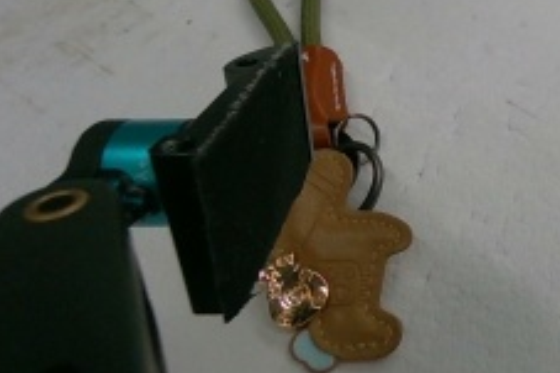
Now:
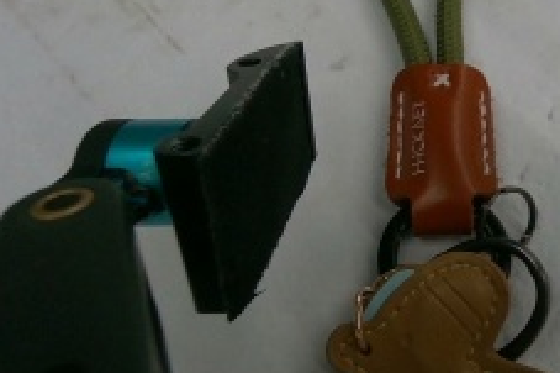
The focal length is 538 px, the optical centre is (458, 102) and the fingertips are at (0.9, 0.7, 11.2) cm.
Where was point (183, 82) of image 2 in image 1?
[116, 93]
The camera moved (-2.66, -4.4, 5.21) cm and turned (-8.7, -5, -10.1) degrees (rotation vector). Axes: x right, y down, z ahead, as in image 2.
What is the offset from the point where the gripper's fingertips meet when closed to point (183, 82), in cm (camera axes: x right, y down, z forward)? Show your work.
In image 1: (116, 93)
Lens distortion: small
With the camera's turn undone = (116, 93) rotated by (8.7, 5, 10.1) degrees = (186, -41)
Shift in y = -41 - 82 = -123 px
Pixels from centre = -41 - 102 = -143 px
Depth = (focal length * move down - pixels from centre * move ahead) / shift = (538 * (-4.4) - (-143) * 5.21) / (-123) = (-2367.2 - (-745.03)) / (-123) = -1622.17 / (-123) = 13.2 cm
Right of the camera = (x - centre x) * depth / focal length = (183 - 458) * 13.2 / 538 = -6.7 cm
Down from the camera = (y - centre y) * depth / focal length = (82 - 102) * 13.2 / 538 = -0.5 cm
Offset = (right, down, depth) - fingertips = (-6.7, -0.5, 13.2) - (0.9, 0.7, 11.2) = (-7.6, -1.2, 2.0) cm
Between the fingers? no
